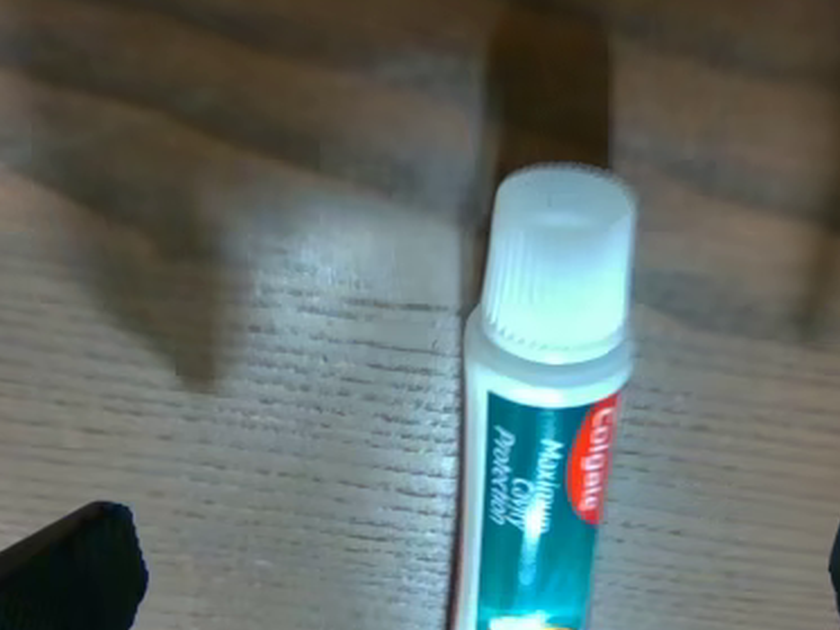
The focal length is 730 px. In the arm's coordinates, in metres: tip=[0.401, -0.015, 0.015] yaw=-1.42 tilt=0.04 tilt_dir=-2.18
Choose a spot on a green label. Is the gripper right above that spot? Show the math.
Green label: at (546, 475)
Where the gripper would land: (461, 498)
Error right in the picture ≈ 0.010 m
Error up in the picture ≈ 0.009 m
Picture right, in the arm's axes = (cos(yaw), sin(yaw)) = (cos(-1.42), sin(-1.42)) = (0.150, -0.989)
Picture up, in the arm's axes = (-sin(yaw), cos(yaw)) = (0.989, 0.150)
Move = error right * picture right + error up * picture up = 0.010 * (0.150, -0.989) + 0.009 * (0.989, 0.150) = (0.010, -0.009) m
Target = tip + move = (0.401, -0.015) + (0.010, -0.009) = (0.411, -0.024) m
Distance to move = sqrt(0.010^2 + (-0.009)^2) = 0.013 m
Lined up (within 0.02 m)? 0.013 < 0.02, so yes
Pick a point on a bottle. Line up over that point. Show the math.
Bottle: at (546, 329)
Where the gripper would land: (461, 498)
Error right in the picture ≈ 0.010 m
Error up in the picture ≈ 0.030 m
Picture right, in the arm's axes = (cos(yaw), sin(yaw)) = (cos(-1.42), sin(-1.42)) = (0.150, -0.989)
Picture up, in the arm's axes = (-sin(yaw), cos(yaw)) = (0.989, 0.150)
Move = error right * picture right + error up * picture up = 0.010 * (0.150, -0.989) + 0.030 * (0.989, 0.150) = (0.031, -0.005) m
Target = tip + move = (0.401, -0.015) + (0.031, -0.005) = (0.432, -0.020) m
Distance to move = sqrt(0.031^2 + (-0.005)^2) = 0.031 m
Lined up already (within 0.02 m)? 0.031 >= 0.02, so no
